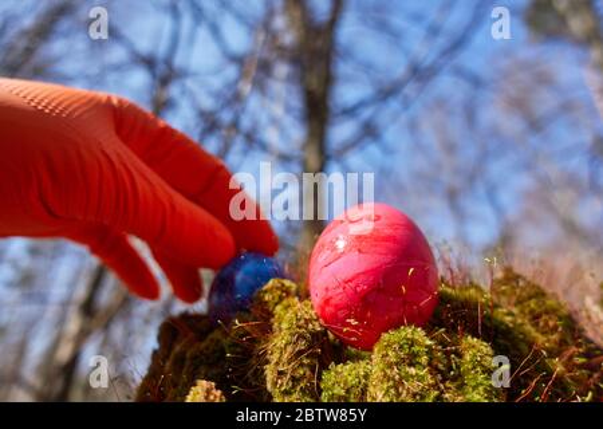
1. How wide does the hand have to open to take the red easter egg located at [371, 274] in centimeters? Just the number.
4.7
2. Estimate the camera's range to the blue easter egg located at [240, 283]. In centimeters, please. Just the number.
35.2
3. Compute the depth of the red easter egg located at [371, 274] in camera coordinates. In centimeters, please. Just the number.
28.5
